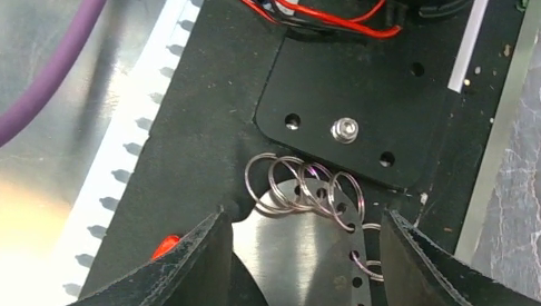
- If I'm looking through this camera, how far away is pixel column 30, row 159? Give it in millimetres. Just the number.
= 182
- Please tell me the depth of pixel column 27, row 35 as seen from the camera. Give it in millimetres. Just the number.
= 189
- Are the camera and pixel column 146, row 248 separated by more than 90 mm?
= Yes.
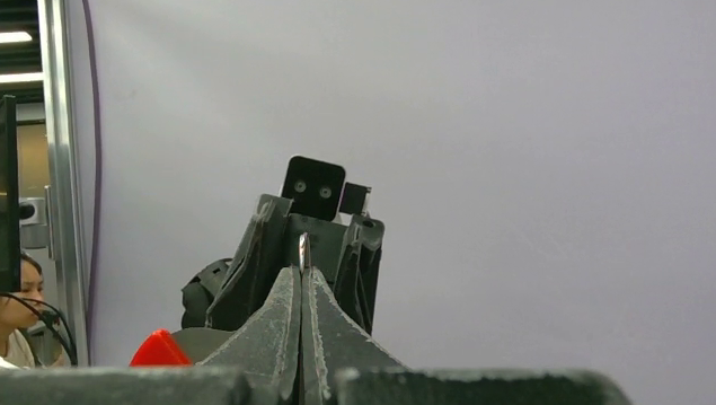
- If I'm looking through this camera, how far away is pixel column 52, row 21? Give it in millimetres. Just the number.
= 643
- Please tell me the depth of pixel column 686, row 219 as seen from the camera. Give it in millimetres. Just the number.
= 767
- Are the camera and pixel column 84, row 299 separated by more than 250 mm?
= Yes.
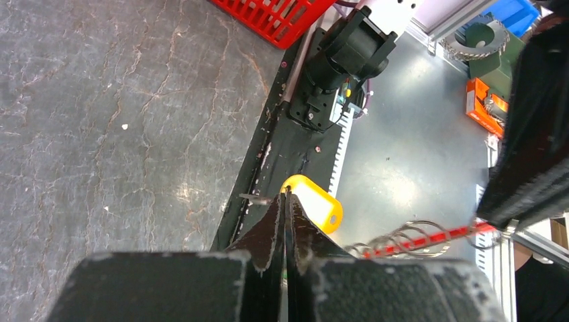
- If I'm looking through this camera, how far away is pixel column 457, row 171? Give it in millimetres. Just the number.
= 605
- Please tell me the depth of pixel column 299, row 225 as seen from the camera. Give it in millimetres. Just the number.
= 99
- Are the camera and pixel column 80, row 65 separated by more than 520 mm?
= No.
